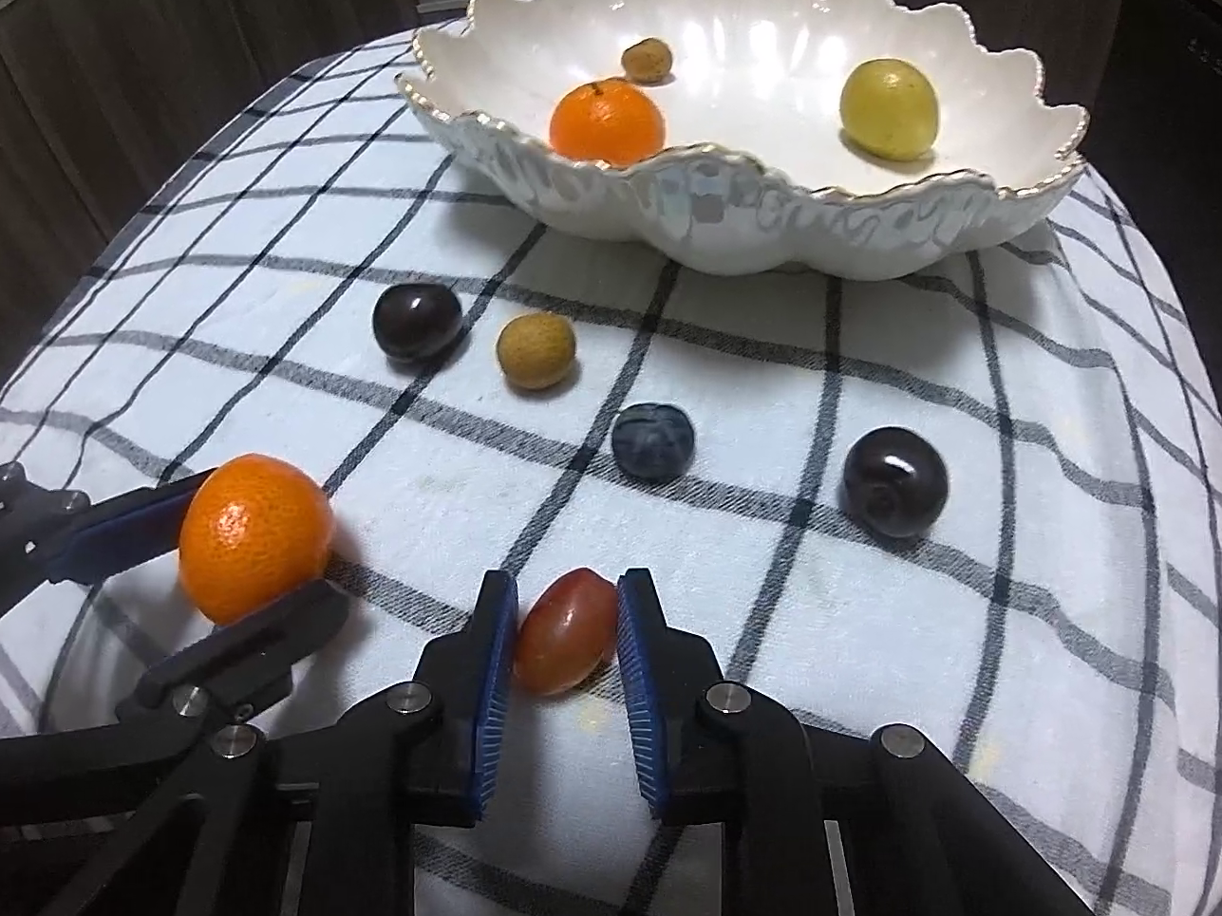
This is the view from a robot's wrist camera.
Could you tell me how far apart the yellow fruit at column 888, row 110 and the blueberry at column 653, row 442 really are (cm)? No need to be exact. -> Estimated: 19 cm.
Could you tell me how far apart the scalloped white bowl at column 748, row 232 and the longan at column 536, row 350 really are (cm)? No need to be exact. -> Estimated: 7 cm.
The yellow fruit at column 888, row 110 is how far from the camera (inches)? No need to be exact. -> The camera is 8 in from the yellow fruit at column 888, row 110.
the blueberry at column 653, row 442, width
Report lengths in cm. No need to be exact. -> Just about 2 cm.
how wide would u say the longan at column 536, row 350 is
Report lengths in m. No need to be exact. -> The longan at column 536, row 350: about 0.02 m.
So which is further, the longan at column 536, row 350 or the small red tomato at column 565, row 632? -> Farther: the longan
